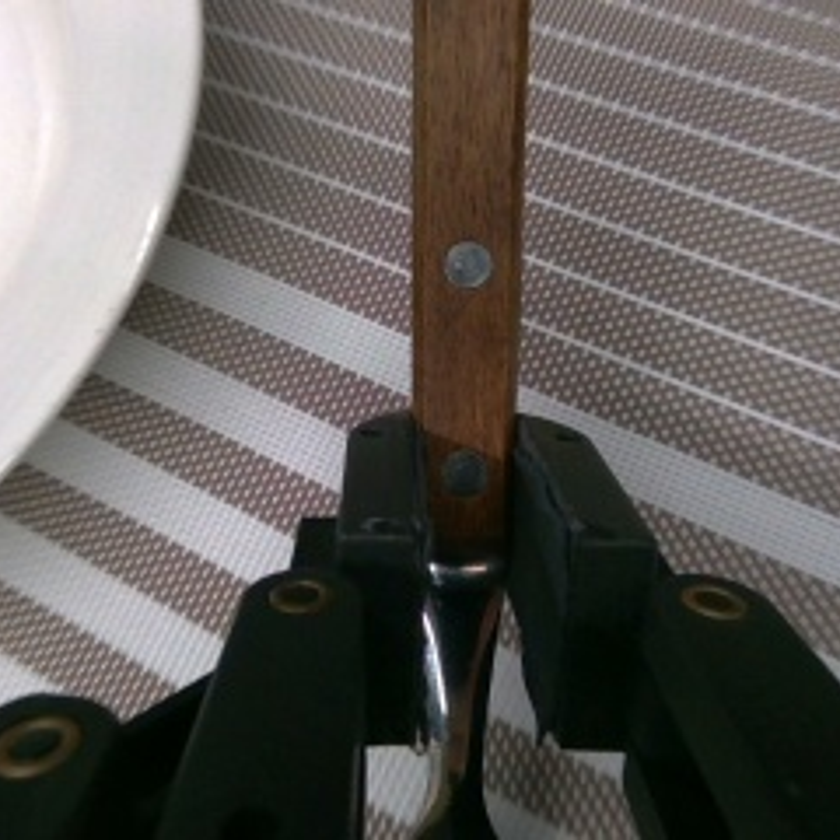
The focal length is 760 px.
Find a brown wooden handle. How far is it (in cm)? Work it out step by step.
Pixel: (467, 131)
Edge pixels: (414, 276), (519, 276)
Size in pixels = 519 - 414 = 105 px
Actual size: about 1.2 cm
Depth = focal length * actual size / size in pixels = 760 * 1.2 / 105 = 8.7 cm
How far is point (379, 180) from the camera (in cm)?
16.4
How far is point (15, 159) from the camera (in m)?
0.166
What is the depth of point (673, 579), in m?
0.071
